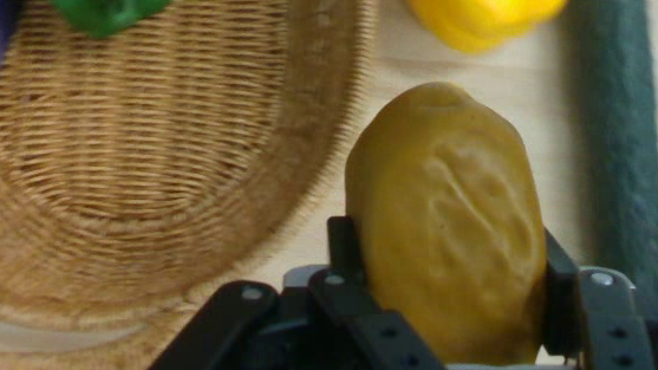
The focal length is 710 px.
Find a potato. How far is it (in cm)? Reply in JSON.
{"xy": [447, 207], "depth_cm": 14.9}
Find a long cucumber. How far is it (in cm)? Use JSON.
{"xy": [618, 78], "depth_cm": 36.1}
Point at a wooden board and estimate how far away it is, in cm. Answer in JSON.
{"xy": [398, 66], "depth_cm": 40.4}
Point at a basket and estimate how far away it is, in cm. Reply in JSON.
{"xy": [174, 114], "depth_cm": 40.1}
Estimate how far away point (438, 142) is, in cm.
15.5
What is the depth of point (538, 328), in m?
0.150
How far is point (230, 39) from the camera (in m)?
0.407
